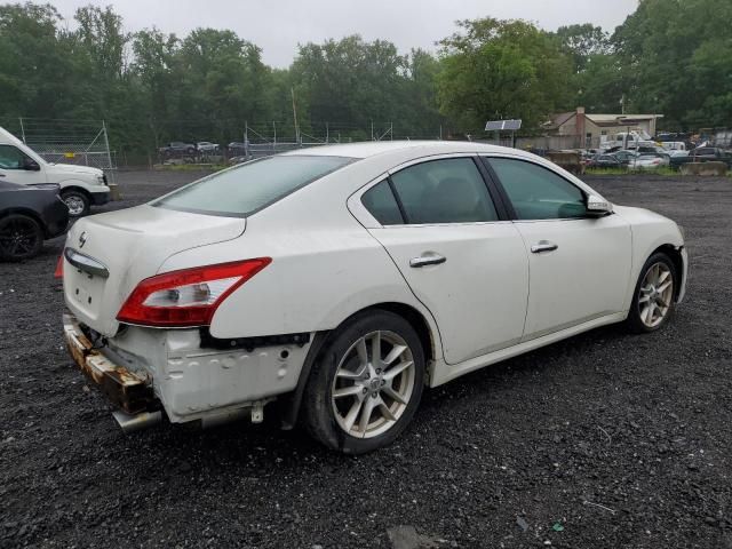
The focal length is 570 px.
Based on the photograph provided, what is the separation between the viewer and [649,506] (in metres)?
2.44

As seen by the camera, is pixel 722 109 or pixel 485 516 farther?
pixel 722 109

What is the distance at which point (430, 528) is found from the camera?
2.31 m

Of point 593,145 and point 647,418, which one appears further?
point 593,145

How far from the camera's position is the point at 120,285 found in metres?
2.41

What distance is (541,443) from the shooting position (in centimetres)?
295

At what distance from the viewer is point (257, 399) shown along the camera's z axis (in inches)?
96.3

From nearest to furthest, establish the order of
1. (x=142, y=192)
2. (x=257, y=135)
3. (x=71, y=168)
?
(x=71, y=168) < (x=142, y=192) < (x=257, y=135)

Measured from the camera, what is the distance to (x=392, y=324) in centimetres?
278

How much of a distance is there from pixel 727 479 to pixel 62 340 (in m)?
4.65

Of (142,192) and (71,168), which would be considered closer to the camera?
(71,168)

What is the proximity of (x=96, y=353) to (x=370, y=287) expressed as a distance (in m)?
1.37

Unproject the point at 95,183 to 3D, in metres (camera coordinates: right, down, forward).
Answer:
(-6.45, -2.17, 13.48)

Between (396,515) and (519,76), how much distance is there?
39340mm

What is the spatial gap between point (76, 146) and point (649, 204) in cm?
2278

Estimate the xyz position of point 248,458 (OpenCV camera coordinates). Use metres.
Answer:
(-0.58, 0.91, 2.82)

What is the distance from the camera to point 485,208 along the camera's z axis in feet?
11.1

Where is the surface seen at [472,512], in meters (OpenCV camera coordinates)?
(0.46, 1.02, 2.41)

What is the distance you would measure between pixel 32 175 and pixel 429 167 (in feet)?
37.2

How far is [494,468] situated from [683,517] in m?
0.80

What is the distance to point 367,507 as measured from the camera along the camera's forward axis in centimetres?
245

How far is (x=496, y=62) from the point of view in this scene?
1479 inches

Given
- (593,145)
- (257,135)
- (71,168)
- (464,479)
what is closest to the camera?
(464,479)
